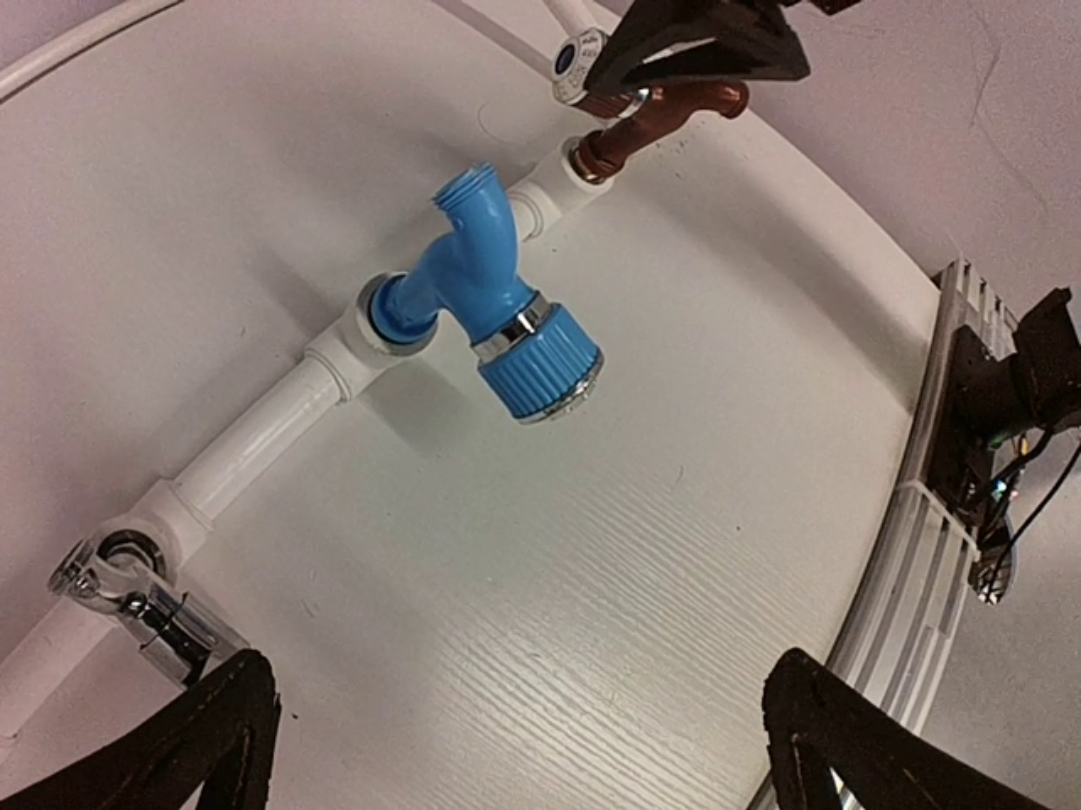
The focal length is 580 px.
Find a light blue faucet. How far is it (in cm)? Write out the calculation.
Pixel: (543, 363)
Edges: (431, 245), (535, 421)
Apparent span = √((535 − 431)² + (421 − 245)²) = 204 px
Physical span ≈ 6.9 cm
Depth = focal length × physical span / apparent span = 580 × 6.9 / 204 = 19.6 cm
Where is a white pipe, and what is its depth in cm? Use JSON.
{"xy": [95, 26], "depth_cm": 31.8}
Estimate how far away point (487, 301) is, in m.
0.18
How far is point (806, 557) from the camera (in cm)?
31.3
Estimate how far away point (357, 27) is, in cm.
38.7
